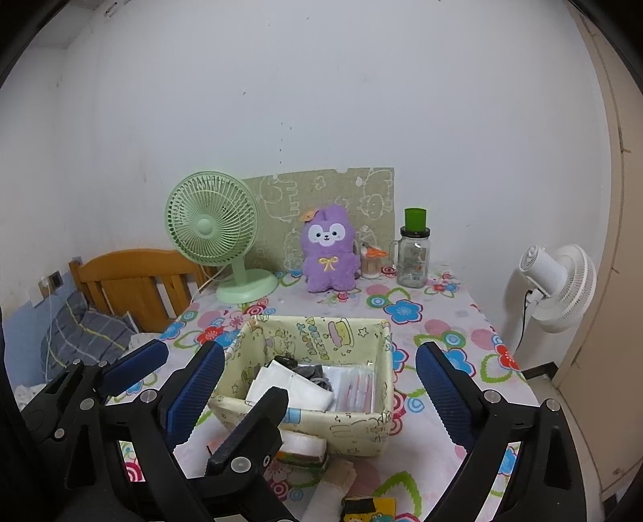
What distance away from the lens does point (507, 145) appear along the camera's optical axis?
50.3 centimetres

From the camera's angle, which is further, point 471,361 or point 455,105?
point 455,105

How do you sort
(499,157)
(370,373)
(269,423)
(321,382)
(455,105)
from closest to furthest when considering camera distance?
(269,423), (321,382), (370,373), (455,105), (499,157)

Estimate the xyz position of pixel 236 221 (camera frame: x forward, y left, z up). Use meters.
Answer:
(0.471, 0.166, 0.109)

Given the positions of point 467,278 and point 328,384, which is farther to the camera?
point 467,278

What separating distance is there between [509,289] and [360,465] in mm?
806

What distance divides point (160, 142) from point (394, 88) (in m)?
0.713

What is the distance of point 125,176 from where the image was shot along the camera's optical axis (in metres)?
0.636

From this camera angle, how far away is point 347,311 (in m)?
0.517

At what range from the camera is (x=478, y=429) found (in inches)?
2.22

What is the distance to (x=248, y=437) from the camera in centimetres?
7.8

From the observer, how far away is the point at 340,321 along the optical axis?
32.4 cm

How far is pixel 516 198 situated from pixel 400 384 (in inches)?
26.88

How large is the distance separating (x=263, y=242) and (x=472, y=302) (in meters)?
0.582

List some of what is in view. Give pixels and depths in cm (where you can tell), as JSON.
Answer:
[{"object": "purple plush toy", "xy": [330, 250], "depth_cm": 57.9}, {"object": "yellow fabric storage box", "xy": [362, 432], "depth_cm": 19.5}, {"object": "green desk fan", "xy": [217, 233], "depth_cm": 46.9}, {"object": "white floor fan", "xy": [559, 285]}]

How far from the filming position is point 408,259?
0.552 m

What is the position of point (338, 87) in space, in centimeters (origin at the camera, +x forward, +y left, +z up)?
(50.8, -5.1, 48.8)

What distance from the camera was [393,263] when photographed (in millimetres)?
685
